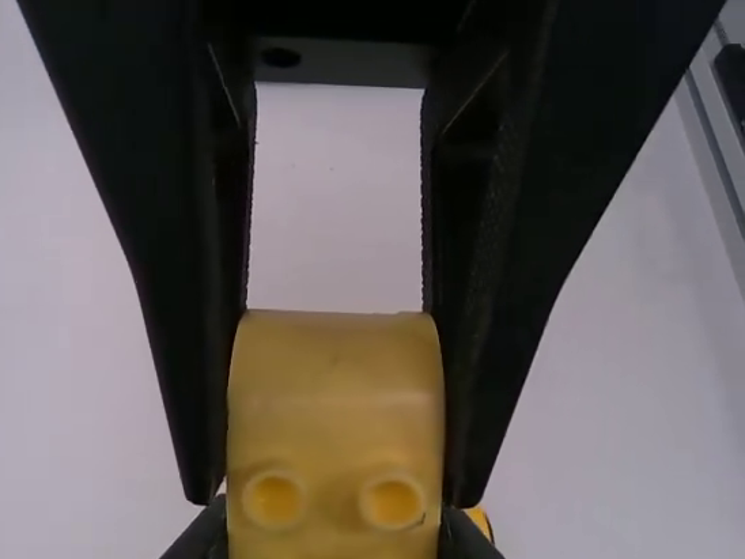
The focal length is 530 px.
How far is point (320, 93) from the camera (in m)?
0.463
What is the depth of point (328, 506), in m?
0.077
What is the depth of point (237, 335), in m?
0.083
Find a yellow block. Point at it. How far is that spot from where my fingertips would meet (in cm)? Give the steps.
Where the fingertips would meet: at (324, 524), depth: about 9.5 cm
Yellow block: at (336, 464), depth: about 7.7 cm
Forward = object depth - fingertip depth = 7.7 - 9.5 = -1.8 cm
Right of the fingertips: about 0.2 cm
Down from the fingertips: about -1.5 cm
Total distance = sqrt(forward^2 + right^2 + down^2) = sqrt((-1.8)^2 + 0.2^2 + (-1.5)^2) = 2.4 cm
